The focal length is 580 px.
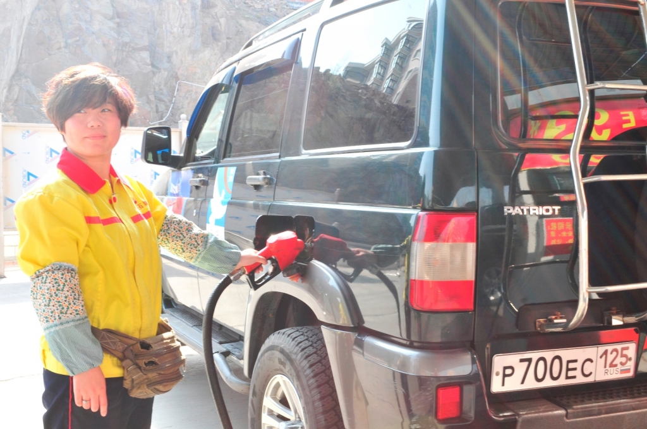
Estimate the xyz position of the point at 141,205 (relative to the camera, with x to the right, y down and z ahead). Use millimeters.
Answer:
(-658, -33, 2086)

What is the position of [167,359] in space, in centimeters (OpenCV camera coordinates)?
(-52, 49, 194)

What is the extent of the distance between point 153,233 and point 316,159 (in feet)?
2.44

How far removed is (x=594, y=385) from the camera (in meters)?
2.03

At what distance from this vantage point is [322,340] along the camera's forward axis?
7.48ft

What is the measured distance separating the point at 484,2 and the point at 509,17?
0.37 feet

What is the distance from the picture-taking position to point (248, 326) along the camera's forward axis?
2.70 metres

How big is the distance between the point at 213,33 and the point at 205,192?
34.4 meters

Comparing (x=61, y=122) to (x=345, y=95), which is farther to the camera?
(x=345, y=95)

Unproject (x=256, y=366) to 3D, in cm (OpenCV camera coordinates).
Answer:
(-30, 68, 259)

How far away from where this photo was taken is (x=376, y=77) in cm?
222

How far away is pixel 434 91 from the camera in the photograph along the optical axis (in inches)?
74.7

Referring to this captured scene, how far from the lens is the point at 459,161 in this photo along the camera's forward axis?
72.2 inches

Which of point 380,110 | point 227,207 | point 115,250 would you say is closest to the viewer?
point 115,250

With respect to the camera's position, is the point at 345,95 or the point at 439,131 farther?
the point at 345,95

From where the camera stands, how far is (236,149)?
3.32 metres

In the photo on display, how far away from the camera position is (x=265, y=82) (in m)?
3.13

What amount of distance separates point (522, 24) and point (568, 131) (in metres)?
0.41

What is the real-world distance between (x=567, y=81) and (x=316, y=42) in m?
1.12

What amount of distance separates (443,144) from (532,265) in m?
0.50

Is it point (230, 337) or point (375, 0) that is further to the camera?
point (230, 337)

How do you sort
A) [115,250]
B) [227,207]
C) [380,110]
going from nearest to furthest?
[115,250] < [380,110] < [227,207]

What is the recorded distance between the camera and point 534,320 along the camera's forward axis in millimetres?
1908
